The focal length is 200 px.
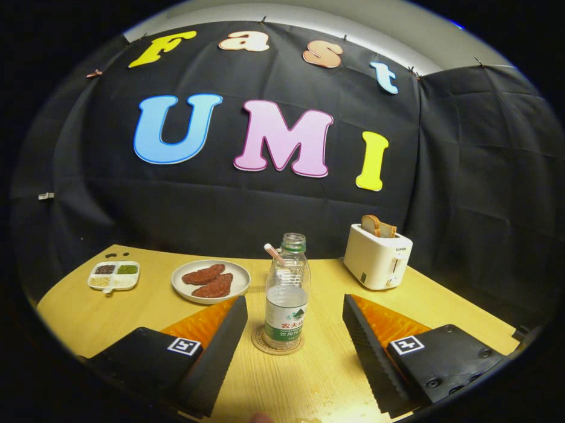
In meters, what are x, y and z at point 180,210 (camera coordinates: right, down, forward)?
(-0.334, -0.005, 0.591)

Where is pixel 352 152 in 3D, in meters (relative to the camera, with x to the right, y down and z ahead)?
(0.282, -0.281, 0.741)

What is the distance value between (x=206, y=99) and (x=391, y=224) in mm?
1017

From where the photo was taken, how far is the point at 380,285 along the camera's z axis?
442 mm

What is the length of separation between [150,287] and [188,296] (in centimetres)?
12.8

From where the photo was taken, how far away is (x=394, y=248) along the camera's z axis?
42.5 cm

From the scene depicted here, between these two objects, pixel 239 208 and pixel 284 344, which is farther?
pixel 239 208

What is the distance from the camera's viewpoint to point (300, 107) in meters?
0.65

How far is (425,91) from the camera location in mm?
790

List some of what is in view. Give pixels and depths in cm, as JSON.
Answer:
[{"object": "bottle", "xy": [286, 294], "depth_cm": 22.4}, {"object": "coaster", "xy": [261, 345], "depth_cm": 24.4}]

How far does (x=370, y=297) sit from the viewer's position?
415 millimetres

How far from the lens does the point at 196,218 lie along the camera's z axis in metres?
0.61

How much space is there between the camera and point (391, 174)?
0.83 metres

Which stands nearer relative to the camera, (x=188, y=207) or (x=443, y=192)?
(x=188, y=207)

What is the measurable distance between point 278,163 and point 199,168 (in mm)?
262

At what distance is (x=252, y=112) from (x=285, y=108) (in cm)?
12.3

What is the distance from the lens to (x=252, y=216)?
660 millimetres

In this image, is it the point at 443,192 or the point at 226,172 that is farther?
the point at 443,192
